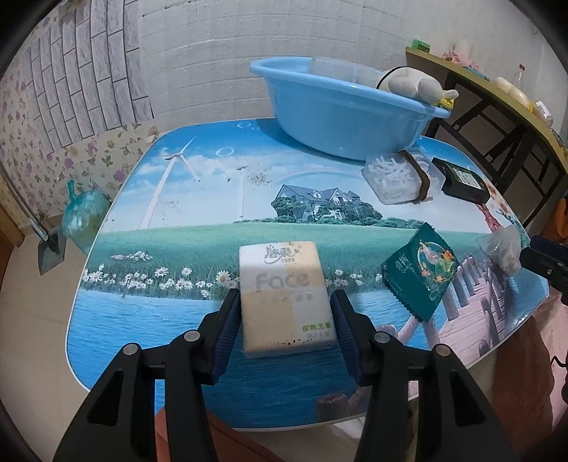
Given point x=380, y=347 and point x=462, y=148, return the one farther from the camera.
point x=462, y=148

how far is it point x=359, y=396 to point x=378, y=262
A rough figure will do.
9 cm

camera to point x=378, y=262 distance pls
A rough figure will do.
15 cm

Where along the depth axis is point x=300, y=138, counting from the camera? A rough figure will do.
23 cm

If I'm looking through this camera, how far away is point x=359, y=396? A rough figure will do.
9 cm

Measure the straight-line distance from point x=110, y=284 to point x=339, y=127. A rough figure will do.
24 cm

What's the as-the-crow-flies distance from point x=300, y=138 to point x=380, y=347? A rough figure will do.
22 cm

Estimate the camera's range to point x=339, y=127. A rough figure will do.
19 cm

